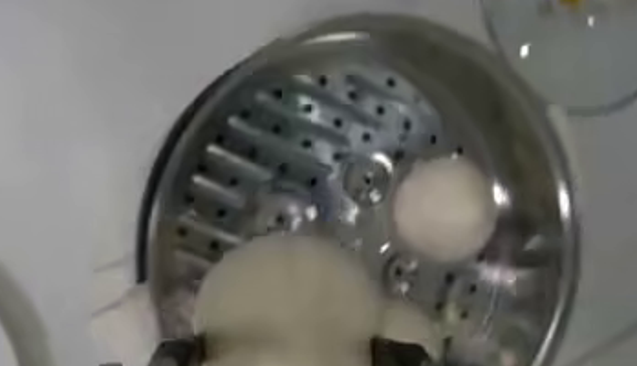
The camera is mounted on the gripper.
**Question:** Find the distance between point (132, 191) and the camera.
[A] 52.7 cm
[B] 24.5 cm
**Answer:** A

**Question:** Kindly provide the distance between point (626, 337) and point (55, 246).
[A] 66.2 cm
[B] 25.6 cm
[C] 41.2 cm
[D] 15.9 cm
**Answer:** A

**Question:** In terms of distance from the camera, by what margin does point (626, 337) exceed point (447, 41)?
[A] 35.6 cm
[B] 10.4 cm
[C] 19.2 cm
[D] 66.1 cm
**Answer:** A

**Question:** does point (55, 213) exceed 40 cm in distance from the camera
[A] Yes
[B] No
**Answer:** A

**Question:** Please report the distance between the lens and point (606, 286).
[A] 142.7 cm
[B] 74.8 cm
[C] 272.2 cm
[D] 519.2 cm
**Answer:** B

